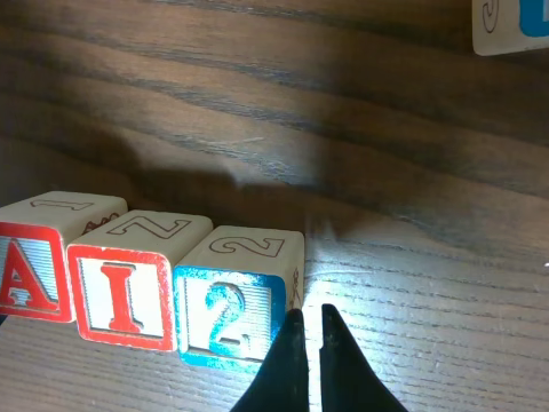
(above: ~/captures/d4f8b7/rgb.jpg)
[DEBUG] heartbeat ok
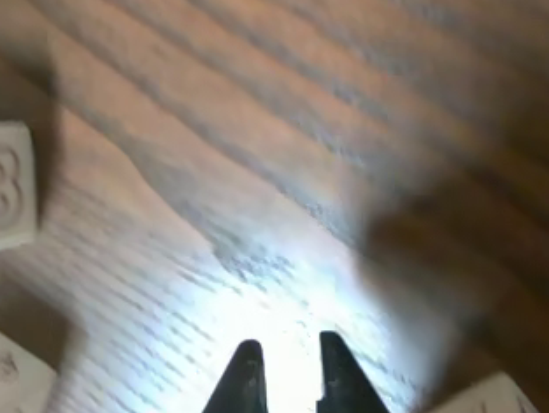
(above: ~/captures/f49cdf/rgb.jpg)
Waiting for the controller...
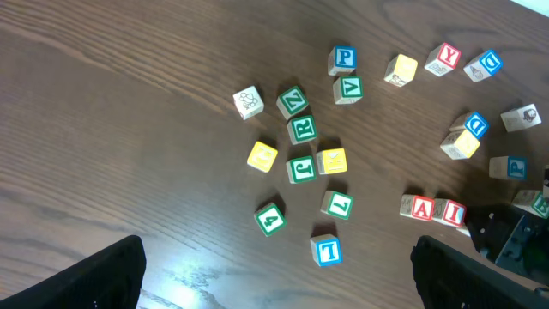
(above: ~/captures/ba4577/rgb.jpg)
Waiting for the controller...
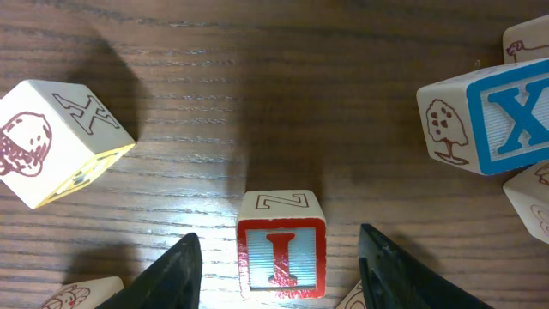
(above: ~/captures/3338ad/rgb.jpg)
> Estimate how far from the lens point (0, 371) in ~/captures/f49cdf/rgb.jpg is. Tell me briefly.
Looks like 5.6 in.
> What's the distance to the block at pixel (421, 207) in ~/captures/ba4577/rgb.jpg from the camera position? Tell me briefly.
Maybe 14.5 in.
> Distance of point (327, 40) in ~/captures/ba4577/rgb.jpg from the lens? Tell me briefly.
Estimated at 16.1 in.
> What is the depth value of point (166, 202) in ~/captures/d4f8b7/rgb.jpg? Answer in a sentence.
Point (166, 202) in ~/captures/d4f8b7/rgb.jpg sits about 4.9 in away.
